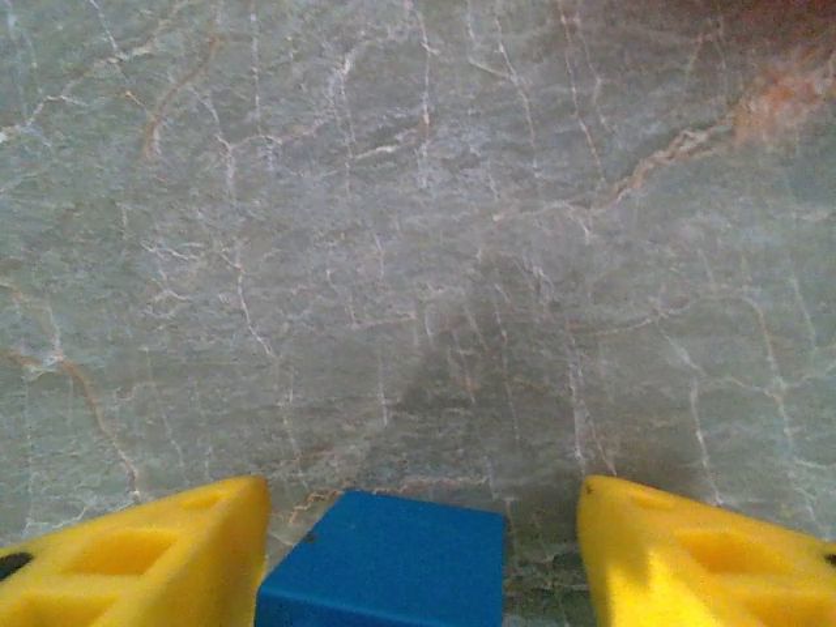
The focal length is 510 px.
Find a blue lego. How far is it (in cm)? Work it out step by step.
Location: (385, 568)
Edge pixels: (282, 559), (503, 559)
Apparent span = 503 - 282 = 221 px
True span ≈ 3.3 cm
Distance = focal length * true span / apparent span = 510 * 3.3 / 221 = 7.6 cm
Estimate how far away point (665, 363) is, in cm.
9.3
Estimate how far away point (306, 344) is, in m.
0.105
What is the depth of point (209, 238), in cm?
10.9
